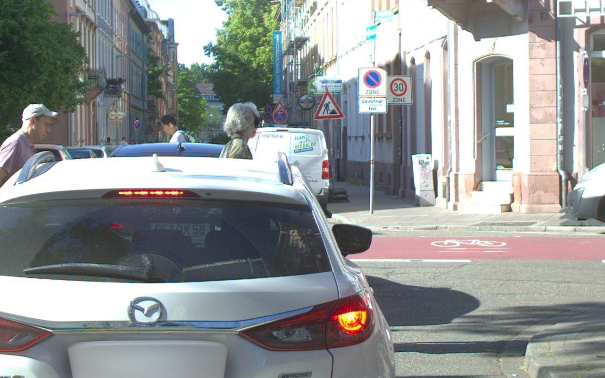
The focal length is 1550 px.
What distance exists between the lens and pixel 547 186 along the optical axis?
29309mm

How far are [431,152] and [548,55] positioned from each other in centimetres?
853

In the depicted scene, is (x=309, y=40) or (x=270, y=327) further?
(x=309, y=40)

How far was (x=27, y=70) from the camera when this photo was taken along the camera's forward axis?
141 feet

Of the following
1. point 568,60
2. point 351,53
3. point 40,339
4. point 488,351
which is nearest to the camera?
point 40,339

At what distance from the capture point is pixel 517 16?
2985cm

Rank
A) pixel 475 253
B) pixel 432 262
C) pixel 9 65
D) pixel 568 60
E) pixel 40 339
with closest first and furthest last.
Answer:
pixel 40 339 → pixel 432 262 → pixel 475 253 → pixel 568 60 → pixel 9 65

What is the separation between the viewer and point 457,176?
33232 mm

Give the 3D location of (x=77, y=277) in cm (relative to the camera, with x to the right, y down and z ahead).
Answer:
(-75, 29, 517)

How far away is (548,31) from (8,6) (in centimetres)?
1974

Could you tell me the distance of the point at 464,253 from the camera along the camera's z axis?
773 inches

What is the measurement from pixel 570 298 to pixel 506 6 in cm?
1611

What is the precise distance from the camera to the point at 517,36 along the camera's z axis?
2986 cm

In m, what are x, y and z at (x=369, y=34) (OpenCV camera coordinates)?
(2.36, -5.42, 54.63)

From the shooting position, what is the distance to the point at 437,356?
36.2 ft

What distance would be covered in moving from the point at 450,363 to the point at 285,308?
18.6ft

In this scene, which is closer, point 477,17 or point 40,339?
point 40,339

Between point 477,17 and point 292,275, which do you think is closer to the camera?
point 292,275

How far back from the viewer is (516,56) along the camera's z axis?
99.1ft

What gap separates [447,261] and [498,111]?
12.7 metres

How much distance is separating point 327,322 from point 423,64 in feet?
112

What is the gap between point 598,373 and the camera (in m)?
9.66

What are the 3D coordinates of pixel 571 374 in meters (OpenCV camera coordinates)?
(1.68, 1.15, 9.74)
